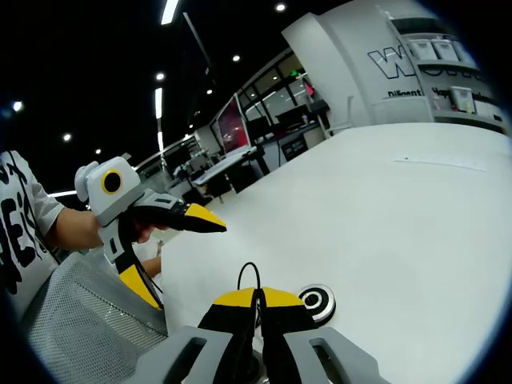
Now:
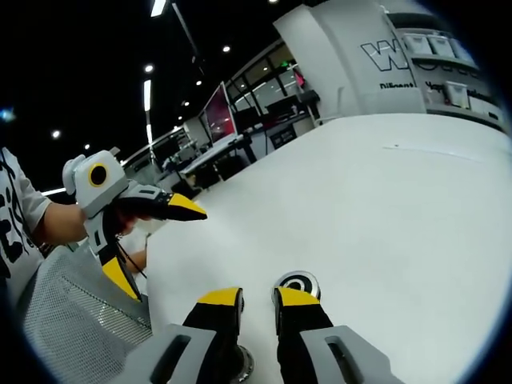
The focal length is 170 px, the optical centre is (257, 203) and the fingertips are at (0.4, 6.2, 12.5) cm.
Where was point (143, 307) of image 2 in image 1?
[159, 314]
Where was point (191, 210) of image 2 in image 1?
[209, 222]
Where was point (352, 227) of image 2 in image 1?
[364, 242]
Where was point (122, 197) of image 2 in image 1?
[137, 205]
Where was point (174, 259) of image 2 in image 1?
[191, 269]
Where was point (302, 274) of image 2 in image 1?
[320, 286]
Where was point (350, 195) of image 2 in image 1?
[361, 209]
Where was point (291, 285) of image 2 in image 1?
[309, 297]
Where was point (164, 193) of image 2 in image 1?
[181, 202]
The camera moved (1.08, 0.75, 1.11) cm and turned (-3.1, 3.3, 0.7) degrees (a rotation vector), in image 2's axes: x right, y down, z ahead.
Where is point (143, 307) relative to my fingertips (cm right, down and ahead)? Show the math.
Match in image 1: (159, 314)
Lens distortion: too large to triangulate
Estimated depth ~ 19.5 cm
Right of the camera ~ -19.0 cm
Down from the camera ~ 17.3 cm
Offset = (right, down, depth) - fingertips = (-19.0, 17.3, 19.5) - (0.4, 6.2, 12.5) = (-19.4, 11.1, 7.0) cm
Between the fingers? no
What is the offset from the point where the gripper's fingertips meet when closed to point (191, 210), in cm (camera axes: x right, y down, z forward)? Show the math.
Match in image 1: (209, 222)
Lens distortion: too large to triangulate
Estimated depth ~ 17.4 cm
Right of the camera ~ -7.2 cm
Down from the camera ~ 0.7 cm
Offset = (right, down, depth) - fingertips = (-7.2, 0.7, 17.4) - (0.4, 6.2, 12.5) = (-7.6, -5.5, 4.9) cm
Between the fingers? no
